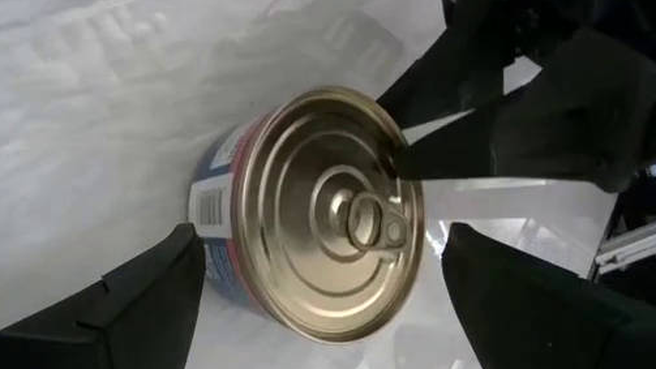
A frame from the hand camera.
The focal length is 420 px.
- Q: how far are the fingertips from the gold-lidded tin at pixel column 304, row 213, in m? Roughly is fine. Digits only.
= 0.02
